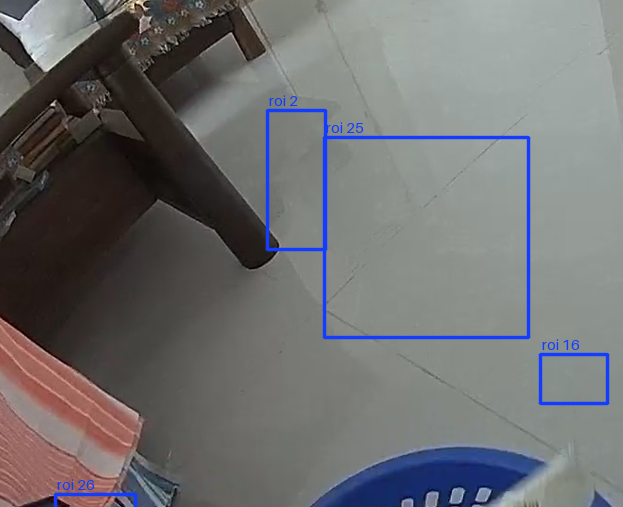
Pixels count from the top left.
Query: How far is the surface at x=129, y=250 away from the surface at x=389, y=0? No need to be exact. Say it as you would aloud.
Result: One hundred twenty-one centimetres.
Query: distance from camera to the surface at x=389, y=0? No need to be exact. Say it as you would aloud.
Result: One hundred eighty-four centimetres.
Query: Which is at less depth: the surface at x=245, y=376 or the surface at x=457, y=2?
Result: The surface at x=245, y=376.
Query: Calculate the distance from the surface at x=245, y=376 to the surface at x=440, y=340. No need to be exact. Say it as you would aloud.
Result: Twenty-nine centimetres.
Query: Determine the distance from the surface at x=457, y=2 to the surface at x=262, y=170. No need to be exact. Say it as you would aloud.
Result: Eighty-six centimetres.
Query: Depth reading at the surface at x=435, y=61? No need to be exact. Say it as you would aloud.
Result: One hundred thirty-one centimetres.
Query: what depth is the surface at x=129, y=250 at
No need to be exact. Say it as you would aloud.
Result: One hundred twenty-nine centimetres.
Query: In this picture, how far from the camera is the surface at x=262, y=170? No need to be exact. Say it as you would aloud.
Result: One hundred twenty-five centimetres.
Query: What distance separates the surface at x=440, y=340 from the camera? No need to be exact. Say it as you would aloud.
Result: Seventy centimetres.
